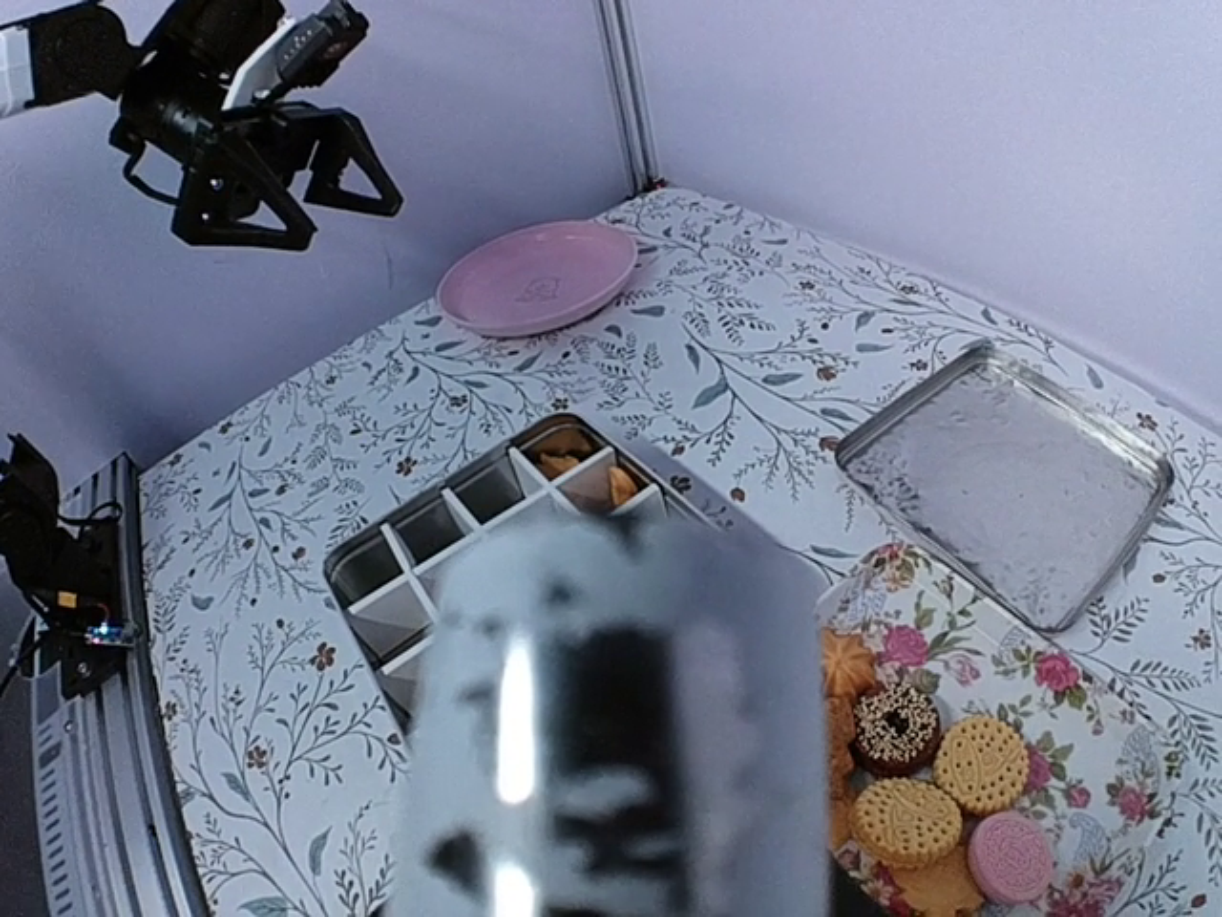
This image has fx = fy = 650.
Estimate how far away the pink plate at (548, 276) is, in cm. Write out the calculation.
Actual size ~ 19.4 cm
Edge pixels: (439, 304), (634, 255)
Size in pixels = sqrt((634 - 439)**2 + (304 - 255)**2) = 201 px
Depth = focal length * actual size / size in pixels = 650 * 19.4 / 201 = 62.7 cm
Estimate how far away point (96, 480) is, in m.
0.560
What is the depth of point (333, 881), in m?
0.259
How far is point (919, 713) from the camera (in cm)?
25.8
